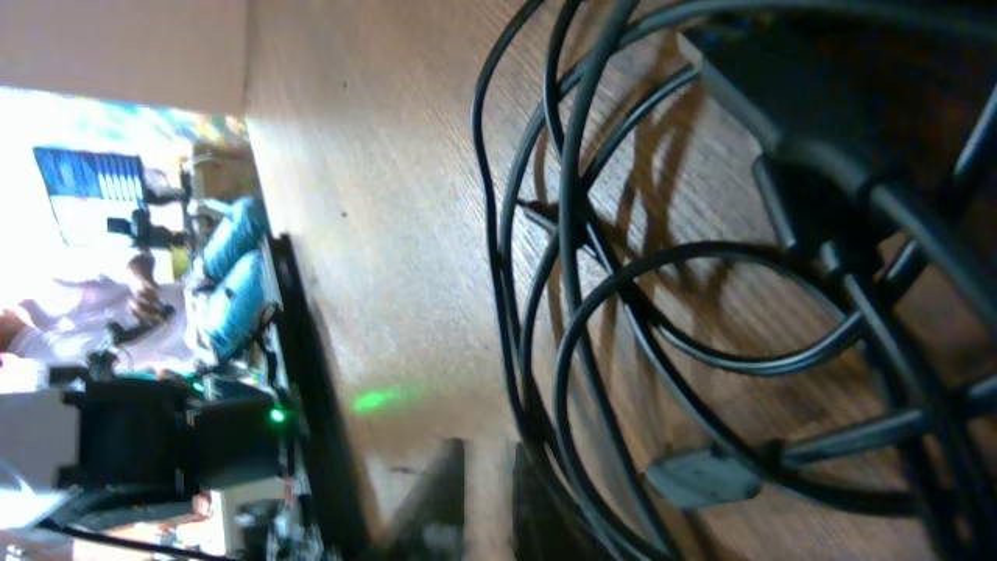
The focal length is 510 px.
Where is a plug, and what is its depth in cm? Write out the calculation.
Position in the image: (701, 471)
Edge pixels: (698, 448), (708, 505)
Size in the image = sqrt((708 - 698)^2 + (505 - 448)^2) = 58 px
Physical size ≈ 1.3 cm
Distance = focal length * physical size / size in the image = 510 * 1.3 / 58 = 11.4 cm
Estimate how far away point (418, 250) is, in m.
0.233
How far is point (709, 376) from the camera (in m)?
0.108
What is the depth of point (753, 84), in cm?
7.4
